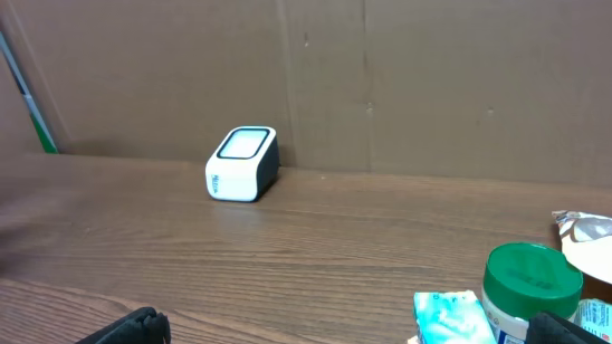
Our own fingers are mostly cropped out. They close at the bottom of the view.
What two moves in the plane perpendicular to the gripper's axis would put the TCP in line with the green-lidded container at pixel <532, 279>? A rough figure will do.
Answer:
To line the gripper up with the green-lidded container at pixel <532, 279> in its own frame, it should move 127 mm to the right and 92 mm down.
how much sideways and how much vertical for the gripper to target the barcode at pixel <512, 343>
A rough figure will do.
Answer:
Move 114 mm to the right and 136 mm down.
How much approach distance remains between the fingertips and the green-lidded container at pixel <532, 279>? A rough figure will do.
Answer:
Something like 140 mm.
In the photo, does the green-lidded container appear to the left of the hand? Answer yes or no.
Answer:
No.
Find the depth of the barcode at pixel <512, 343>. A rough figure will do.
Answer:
262 mm.
